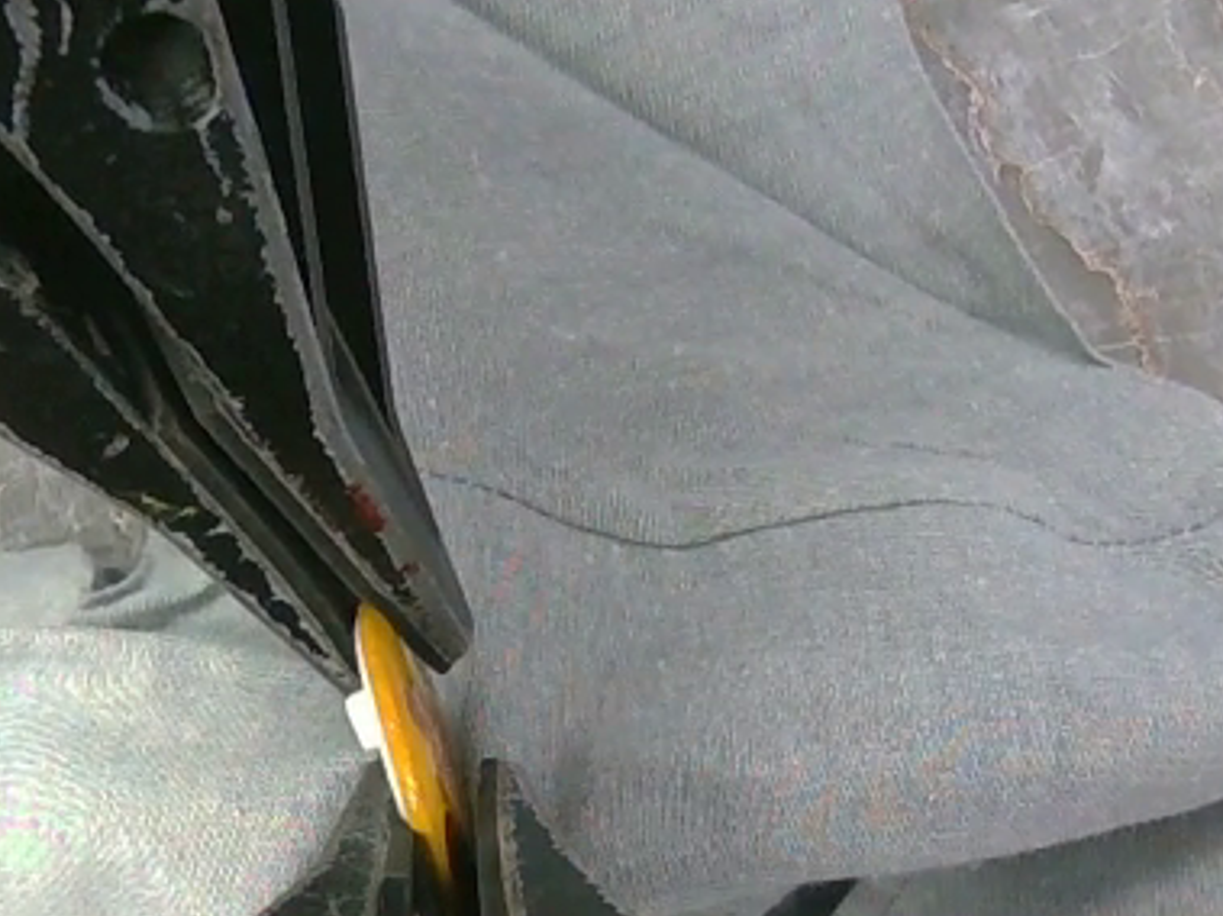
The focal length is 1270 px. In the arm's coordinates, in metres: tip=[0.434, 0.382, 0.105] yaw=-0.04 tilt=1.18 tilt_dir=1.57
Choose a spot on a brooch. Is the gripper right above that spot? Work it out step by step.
Brooch: at (408, 736)
Spot straight below the gripper: (455, 801)
Error right in the picture: about -0.003 m
Error up in the picture: about 0.003 m
Picture right, in the arm's axes = (cos(yaw), sin(yaw)) = (cos(-0.04), sin(-0.04)) = (0.999, -0.040)
Picture up, in the arm's axes = (-sin(yaw), cos(yaw)) = (0.040, 0.999)
Move = error right * picture right + error up * picture up = -0.003 * (0.999, -0.040) + 0.003 * (0.040, 0.999) = (-0.003, 0.003) m
Goal = tip + move = (0.434, 0.382) + (-0.003, 0.003) = (0.431, 0.385) m
Length of the move = sqrt((-0.003)^2 + 0.003^2) = 0.004 m
Lined up (within 0.02 m)? 0.004 < 0.02, so yes
